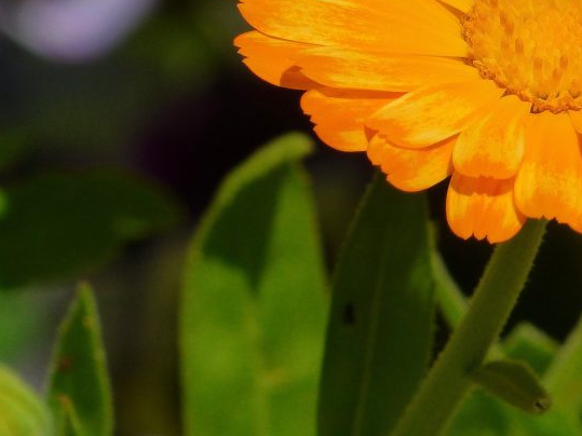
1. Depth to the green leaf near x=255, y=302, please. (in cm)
About 22.7cm
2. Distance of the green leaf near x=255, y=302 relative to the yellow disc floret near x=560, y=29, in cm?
About 4.2cm
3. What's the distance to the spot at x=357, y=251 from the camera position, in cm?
About 20.9cm
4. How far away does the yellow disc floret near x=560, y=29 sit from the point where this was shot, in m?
About 0.211m
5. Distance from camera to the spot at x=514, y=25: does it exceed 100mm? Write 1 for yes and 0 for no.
1
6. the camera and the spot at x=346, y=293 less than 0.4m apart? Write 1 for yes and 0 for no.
1
